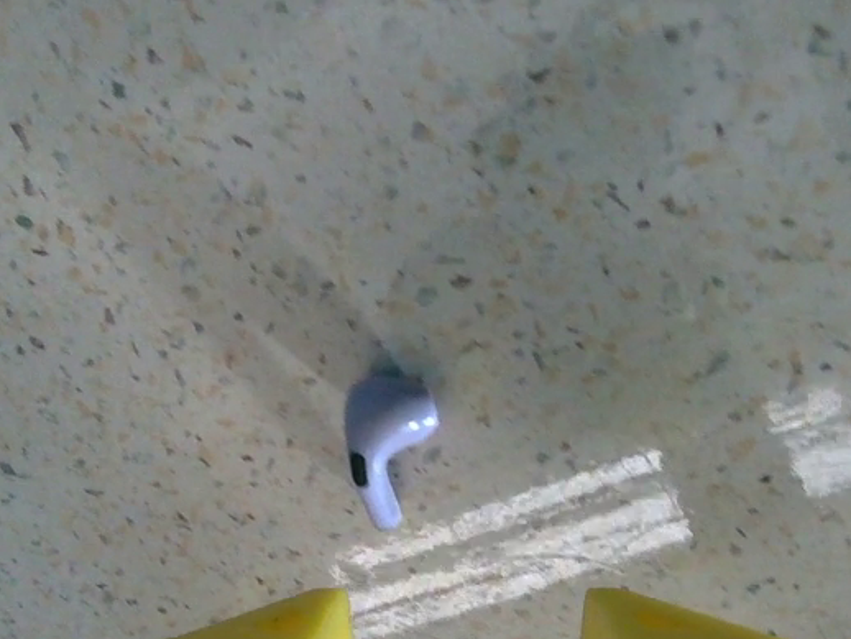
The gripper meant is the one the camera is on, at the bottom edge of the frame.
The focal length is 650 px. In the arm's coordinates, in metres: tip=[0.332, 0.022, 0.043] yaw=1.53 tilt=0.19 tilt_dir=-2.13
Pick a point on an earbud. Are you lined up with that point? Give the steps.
Earbud: at (390, 411)
Where the gripper would land: (493, 498)
Gap right in the image ≈ -0.016 m
Gap up in the image ≈ 0.021 m
Image right, in the arm's axes = (cos(yaw), sin(yaw)) = (cos(1.53), sin(1.53)) = (0.041, 0.999)
Image up, in the arm's axes = (-sin(yaw), cos(yaw)) = (-0.999, 0.041)
Move = gap right · image right + gap up · image up = -0.016 · (0.041, 0.999) + 0.021 · (-0.999, 0.041) = (-0.022, -0.015) m
New position = tip + move = (0.332, 0.022) + (-0.022, -0.015) = (0.310, 0.007) m
Length of the move = √((-0.022)² + (-0.015)²) = 0.027 m
Lined up (within 0.02 m)? 0.027 ≥ 0.02, so no
